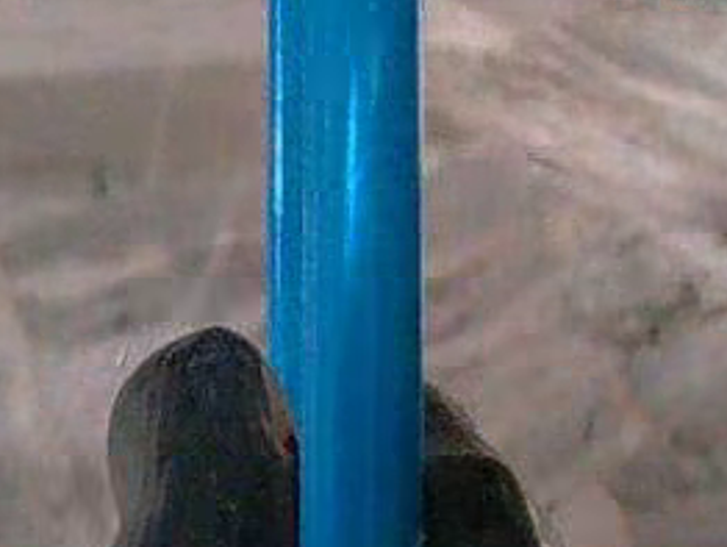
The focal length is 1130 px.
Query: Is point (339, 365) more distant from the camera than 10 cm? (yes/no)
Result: No.
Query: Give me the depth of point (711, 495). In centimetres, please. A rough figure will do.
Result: 115
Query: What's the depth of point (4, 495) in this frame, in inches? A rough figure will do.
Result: 36
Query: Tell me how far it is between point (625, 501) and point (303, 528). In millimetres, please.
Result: 1101
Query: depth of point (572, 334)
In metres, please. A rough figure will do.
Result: 1.31
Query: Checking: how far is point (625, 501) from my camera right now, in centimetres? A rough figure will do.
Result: 111
